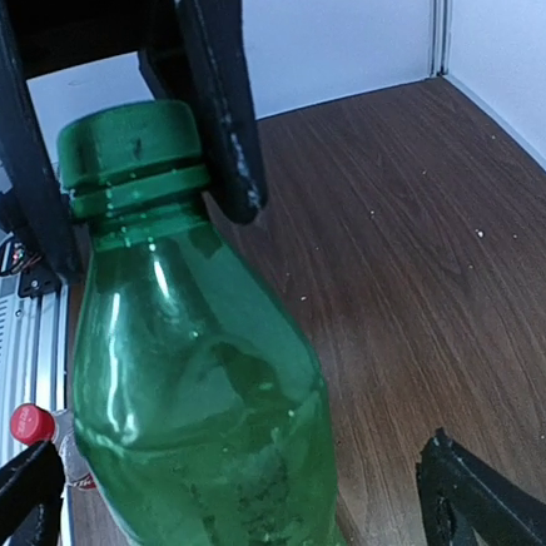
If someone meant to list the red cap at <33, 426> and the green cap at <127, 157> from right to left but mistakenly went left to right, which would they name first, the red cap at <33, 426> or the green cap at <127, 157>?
the red cap
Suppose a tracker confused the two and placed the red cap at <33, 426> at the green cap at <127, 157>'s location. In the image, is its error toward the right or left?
right
